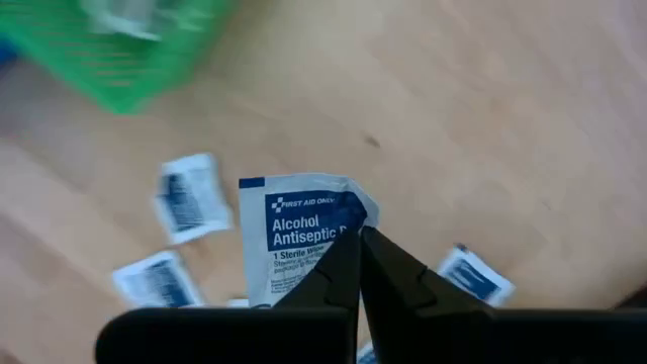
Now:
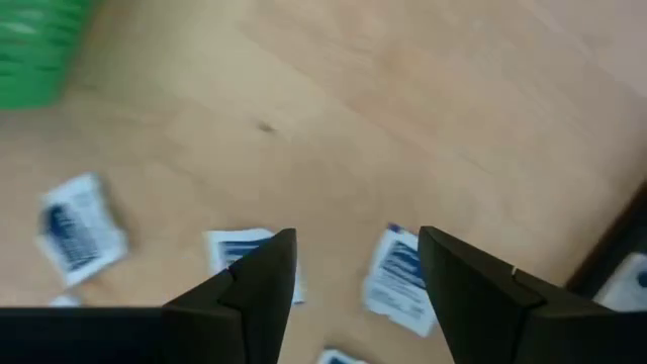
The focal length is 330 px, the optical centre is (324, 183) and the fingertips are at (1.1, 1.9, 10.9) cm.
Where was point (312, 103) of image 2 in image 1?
[419, 128]
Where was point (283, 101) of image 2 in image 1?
[393, 121]
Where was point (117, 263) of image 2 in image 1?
[218, 233]
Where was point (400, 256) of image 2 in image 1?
[461, 271]
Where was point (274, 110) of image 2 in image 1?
[383, 129]
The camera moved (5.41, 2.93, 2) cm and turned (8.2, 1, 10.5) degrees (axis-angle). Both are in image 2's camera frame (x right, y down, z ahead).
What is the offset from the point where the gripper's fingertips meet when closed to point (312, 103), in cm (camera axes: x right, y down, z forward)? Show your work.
Same point in image 1: (419, 128)
Lens distortion: small
Corrected for the turn = (419, 128) rotated by (-8.2, -1, -10.5) degrees = (404, 160)
Disparity in x = 404 - 312 = 92 px
Pixels from centre = 404 - 324 = 80 px
Depth = (focal length * move right - pixels from centre * move ahead) / disparity = (330 * 5.41 - 80 * 2) / 92 = (1785.3 - 160) / 92 = 1625.3 / 92 = 17.7 cm
Right of the camera = (x - centre x) * depth / focal length = (312 - 324) * 17.7 / 330 = -0.6 cm
Down from the camera = (y - centre y) * depth / focal length = (103 - 183) * 17.7 / 330 = -4.3 cm
From the fingertips = (right, down, depth) - fingertips = (-0.6, -4.3, 17.7) - (1.1, 1.9, 10.9) = (-1.7, -6.2, 6.8) cm
Is that point where the fingertips would close? no
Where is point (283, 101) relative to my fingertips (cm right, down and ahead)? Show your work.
Same point in image 1: (393, 121)
Lens distortion: small
Corrected for the turn = (393, 121) rotated by (-8.2, -1, -10.5) degrees = (378, 158)
Disparity in x = 378 - 283 = 95 px
Pixels from centre = 378 - 324 = 54 px
Depth = (focal length * move right - pixels from centre * move ahead) / disparity = (330 * 5.41 - 54 * 2) / 95 = (1785.3 - 108) / 95 = 1677.3 / 95 = 17.7 cm
Right of the camera = (x - centre x) * depth / focal length = (283 - 324) * 17.7 / 330 = -2.2 cm
Down from the camera = (y - centre y) * depth / focal length = (101 - 183) * 17.7 / 330 = -4.4 cm
From the fingertips = (right, down, depth) - fingertips = (-2.2, -4.4, 17.7) - (1.1, 1.9, 10.9) = (-3.3, -6.3, 6.8) cm
Is that point where the fingertips would close? no
